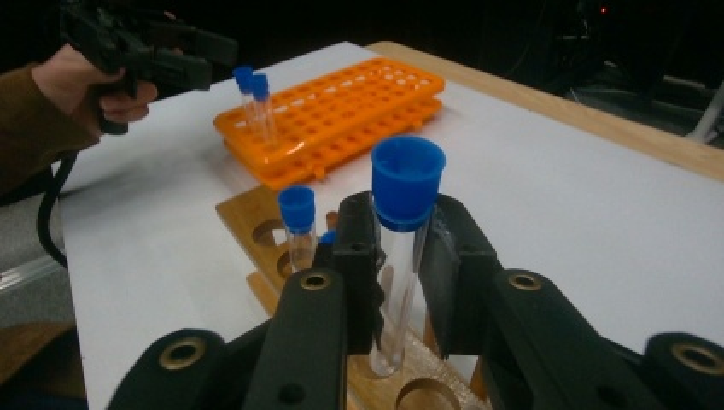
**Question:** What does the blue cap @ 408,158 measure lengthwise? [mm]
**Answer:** 20 millimetres

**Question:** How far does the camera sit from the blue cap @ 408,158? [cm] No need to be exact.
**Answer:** 8 centimetres

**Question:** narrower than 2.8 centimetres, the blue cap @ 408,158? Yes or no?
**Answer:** Yes

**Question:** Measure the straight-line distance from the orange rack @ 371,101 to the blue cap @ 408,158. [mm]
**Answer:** 343 millimetres

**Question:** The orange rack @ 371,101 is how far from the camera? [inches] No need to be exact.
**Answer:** 16 inches

